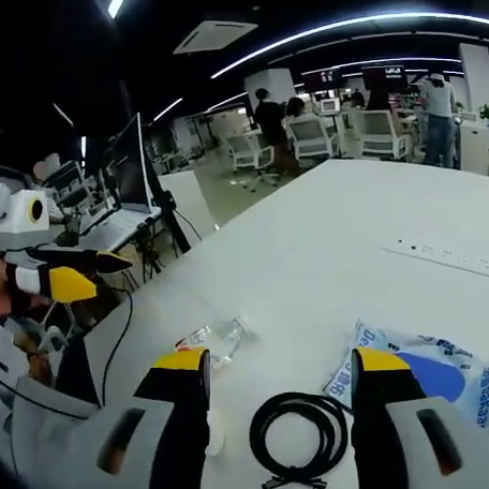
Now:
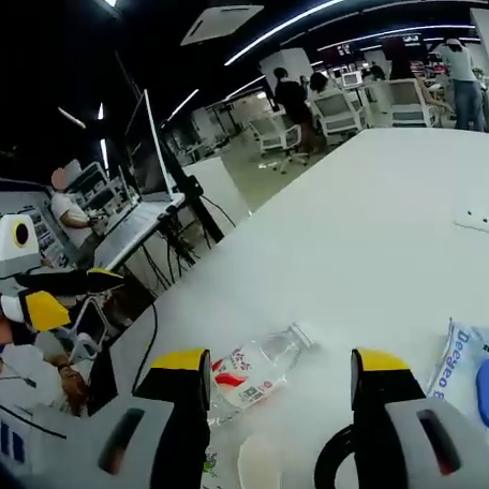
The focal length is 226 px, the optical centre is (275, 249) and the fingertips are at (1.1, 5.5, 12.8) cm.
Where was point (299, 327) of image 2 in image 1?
[241, 318]
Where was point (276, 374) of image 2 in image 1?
[222, 351]
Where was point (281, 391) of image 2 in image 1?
[226, 368]
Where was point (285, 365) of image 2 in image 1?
[229, 345]
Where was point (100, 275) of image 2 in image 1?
[109, 257]
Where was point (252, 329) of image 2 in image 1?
[208, 322]
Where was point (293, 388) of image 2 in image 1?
[235, 366]
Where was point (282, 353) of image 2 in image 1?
[227, 337]
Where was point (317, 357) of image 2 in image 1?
[254, 343]
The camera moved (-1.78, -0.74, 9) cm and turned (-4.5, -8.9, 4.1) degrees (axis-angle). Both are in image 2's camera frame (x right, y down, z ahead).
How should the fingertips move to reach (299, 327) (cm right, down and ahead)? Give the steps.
In image 1: (241, 318)
Lens distortion: small
Without the rotation = (241, 318) rotated by (4.5, 8.9, -4.1) degrees = (281, 299)
Disparity in y = 299 - 327 = -28 px
Pixels from centre = 299 - 249 = 50 px
Depth = (focal length · move down - pixels from centre · move ahead) / disparity = (226 · (-0.74) - 50 · 9) / (-28) = (-167.24 - 450) / (-28) = -617.24 / (-28) = 22.0 cm
Right of the camera ≈ 2.4 cm
Down from the camera ≈ 8.0 cm
Offset = (right, down, depth) - fingertips = (2.4, 8.0, 22.0) - (1.1, 5.5, 12.8) = (1.3, 2.5, 9.2) cm
Between the fingers? no
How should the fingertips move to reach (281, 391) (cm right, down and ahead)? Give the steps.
In image 1: (226, 368)
Lens distortion: too large to triangulate
Depth by eye ≈ 21.0 cm
Right of the camera ≈ 0.6 cm
Down from the camera ≈ 15.5 cm
Offset = (right, down, depth) - fingertips = (0.6, 15.5, 21.0) - (1.1, 5.5, 12.8) = (-0.5, 10.0, 8.2) cm
Between the fingers? no
